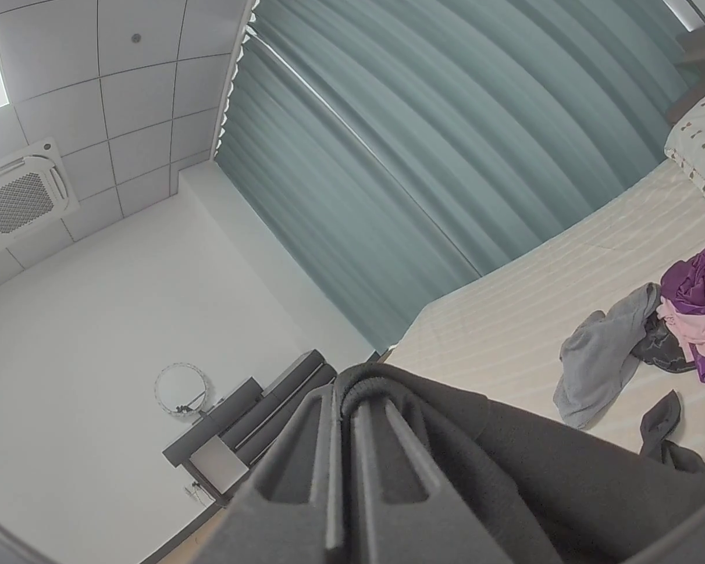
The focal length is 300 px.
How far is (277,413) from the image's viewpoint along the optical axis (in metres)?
2.601

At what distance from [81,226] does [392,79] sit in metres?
3.169

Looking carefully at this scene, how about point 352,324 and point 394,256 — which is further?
point 352,324

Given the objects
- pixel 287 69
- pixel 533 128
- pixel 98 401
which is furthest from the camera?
pixel 98 401

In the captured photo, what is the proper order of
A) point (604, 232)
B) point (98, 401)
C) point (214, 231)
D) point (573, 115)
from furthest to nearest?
point (214, 231) > point (98, 401) > point (573, 115) > point (604, 232)

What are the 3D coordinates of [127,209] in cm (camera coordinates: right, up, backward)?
(-243.4, 71.2, -269.4)

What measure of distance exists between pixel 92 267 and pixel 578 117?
4.051 metres

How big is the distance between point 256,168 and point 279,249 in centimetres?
87.7

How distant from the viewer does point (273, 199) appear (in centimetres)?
286.3

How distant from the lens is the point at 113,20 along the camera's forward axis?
3.405 feet

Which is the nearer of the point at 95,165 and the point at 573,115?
the point at 573,115

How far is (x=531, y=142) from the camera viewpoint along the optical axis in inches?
50.61

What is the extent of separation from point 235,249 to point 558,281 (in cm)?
278.7

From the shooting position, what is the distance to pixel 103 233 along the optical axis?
262.0 centimetres

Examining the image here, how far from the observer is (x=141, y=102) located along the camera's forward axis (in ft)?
5.738

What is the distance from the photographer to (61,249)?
2345 millimetres

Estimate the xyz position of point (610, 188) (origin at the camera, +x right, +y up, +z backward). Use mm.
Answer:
(1280, 405, -1169)

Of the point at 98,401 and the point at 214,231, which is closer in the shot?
the point at 98,401

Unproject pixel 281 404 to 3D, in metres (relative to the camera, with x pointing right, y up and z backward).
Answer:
(-0.630, -1.126, -2.646)

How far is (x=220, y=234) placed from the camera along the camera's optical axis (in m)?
2.972

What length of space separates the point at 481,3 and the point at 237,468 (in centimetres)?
378.4

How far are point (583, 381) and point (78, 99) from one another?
2758 mm

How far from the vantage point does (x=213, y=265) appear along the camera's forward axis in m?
3.077
